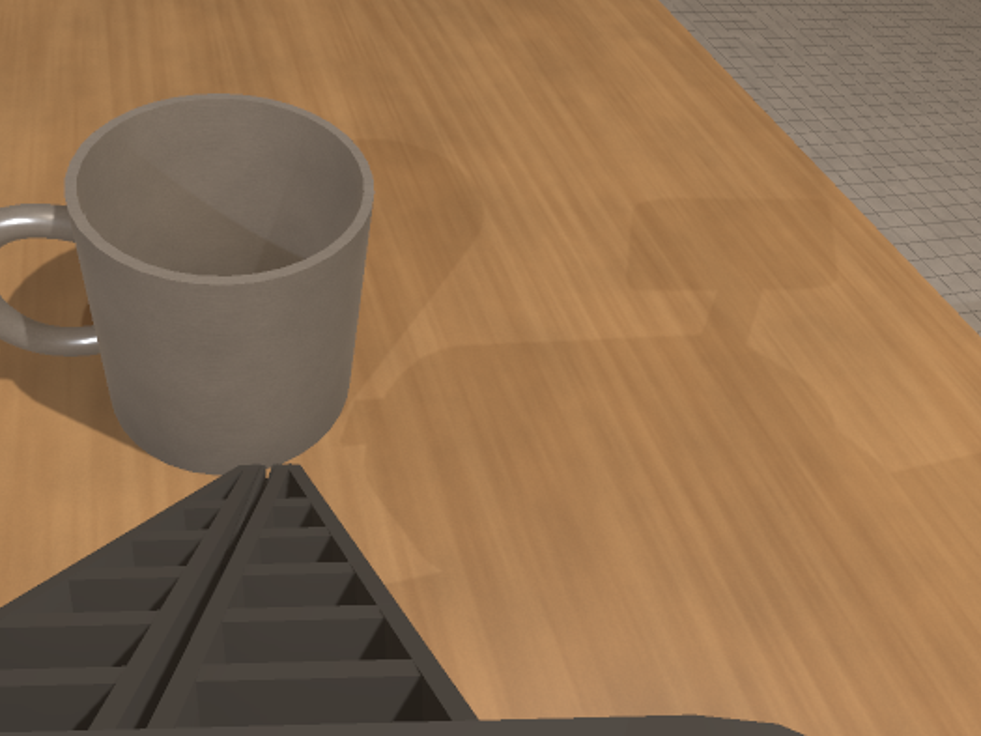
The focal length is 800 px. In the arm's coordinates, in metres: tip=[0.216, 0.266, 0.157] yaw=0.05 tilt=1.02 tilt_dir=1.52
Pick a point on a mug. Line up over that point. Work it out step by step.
Mug: at (208, 215)
Where the gripper would land if lowered vertically: (267, 730)
Gap right in the image: about -0.038 m
Gap up in the image: about 0.153 m
Image right, in the arm's axes = (cos(yaw), sin(yaw)) = (cos(0.05), sin(0.05)) = (0.999, 0.050)
Image up, in the arm's axes = (-sin(yaw), cos(yaw)) = (-0.050, 0.999)
Move = gap right * image right + gap up * image up = -0.038 * (0.999, 0.050) + 0.153 * (-0.050, 0.999) = (-0.046, 0.151) m
Goal = tip + move = (0.216, 0.266) + (-0.046, 0.151) = (0.170, 0.417) m
Length of the move = sqrt((-0.046)^2 + 0.151^2) = 0.158 m
Lined up before the move (within 0.02 m)? 0.158 >= 0.02, so no
